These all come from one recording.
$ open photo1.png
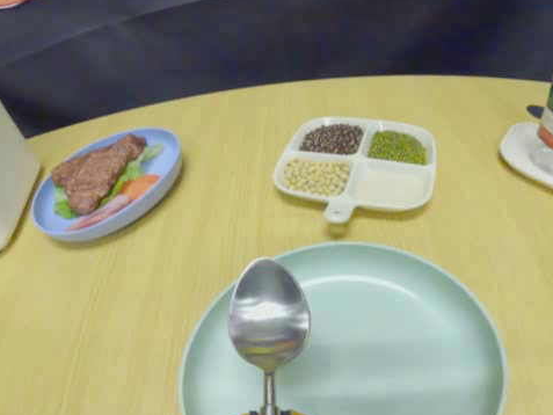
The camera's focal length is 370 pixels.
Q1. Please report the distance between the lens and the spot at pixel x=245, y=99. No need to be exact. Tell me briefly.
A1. The depth is 596 mm.

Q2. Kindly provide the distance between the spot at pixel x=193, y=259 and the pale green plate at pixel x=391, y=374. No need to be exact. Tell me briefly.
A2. It comes to 193 mm.

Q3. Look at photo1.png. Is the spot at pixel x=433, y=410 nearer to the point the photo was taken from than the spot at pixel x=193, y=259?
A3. Yes.

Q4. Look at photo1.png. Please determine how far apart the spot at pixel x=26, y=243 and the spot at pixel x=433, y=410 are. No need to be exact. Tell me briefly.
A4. roughly 437 mm

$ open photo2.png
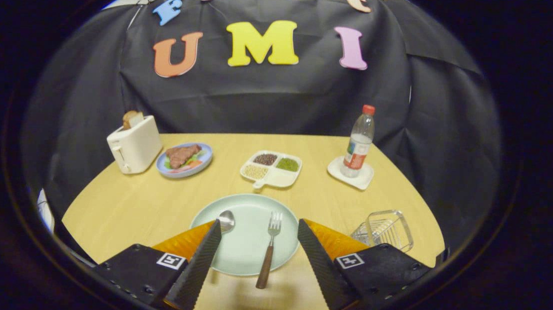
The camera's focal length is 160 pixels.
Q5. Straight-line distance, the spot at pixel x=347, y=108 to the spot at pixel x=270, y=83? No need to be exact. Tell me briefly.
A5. Roughly 445 mm.

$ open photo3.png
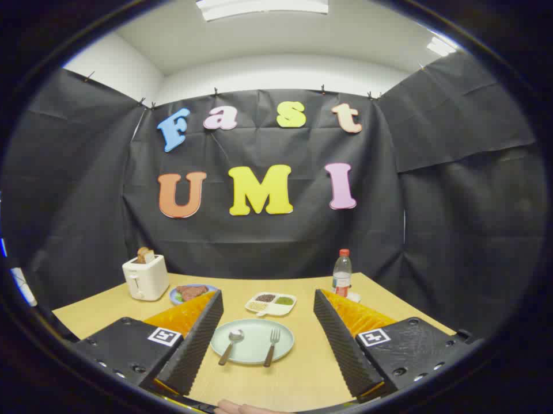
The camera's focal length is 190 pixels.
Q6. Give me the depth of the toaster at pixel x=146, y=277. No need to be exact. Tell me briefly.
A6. Roughly 454 mm.

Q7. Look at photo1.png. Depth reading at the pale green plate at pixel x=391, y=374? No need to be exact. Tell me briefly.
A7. The camera is 199 mm from the pale green plate at pixel x=391, y=374.

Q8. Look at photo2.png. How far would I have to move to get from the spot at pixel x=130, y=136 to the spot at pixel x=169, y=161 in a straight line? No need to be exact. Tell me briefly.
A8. ~164 mm

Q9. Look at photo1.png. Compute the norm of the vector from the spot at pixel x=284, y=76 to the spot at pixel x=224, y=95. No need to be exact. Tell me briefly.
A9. About 169 mm, straight-line.

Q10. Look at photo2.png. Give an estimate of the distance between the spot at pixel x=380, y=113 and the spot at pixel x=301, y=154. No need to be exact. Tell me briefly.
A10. ~627 mm

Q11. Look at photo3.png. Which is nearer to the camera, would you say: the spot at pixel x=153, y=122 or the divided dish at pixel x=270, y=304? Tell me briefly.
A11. The nearer one is the divided dish at pixel x=270, y=304.

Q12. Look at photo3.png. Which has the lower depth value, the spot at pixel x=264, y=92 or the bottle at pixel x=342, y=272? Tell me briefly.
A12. Closer: the bottle at pixel x=342, y=272

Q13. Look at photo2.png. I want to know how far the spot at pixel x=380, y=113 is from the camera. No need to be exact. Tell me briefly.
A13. I'd estimate 766 mm.

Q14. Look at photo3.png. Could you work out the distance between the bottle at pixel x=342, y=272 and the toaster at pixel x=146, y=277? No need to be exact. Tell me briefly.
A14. They're about 643 mm apart.

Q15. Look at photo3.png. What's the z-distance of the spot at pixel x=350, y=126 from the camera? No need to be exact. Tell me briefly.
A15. It's 1083 mm away.

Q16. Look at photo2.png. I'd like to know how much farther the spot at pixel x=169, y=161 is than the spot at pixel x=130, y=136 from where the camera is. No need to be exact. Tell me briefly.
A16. By about 122 mm.

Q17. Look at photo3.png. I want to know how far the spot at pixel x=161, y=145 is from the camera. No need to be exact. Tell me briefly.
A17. The camera is 1000 mm from the spot at pixel x=161, y=145.

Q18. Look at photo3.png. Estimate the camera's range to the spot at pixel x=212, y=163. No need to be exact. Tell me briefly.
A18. Looks like 1022 mm.

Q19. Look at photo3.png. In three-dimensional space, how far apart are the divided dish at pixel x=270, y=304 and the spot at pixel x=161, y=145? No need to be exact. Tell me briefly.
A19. My estimate is 1221 mm.

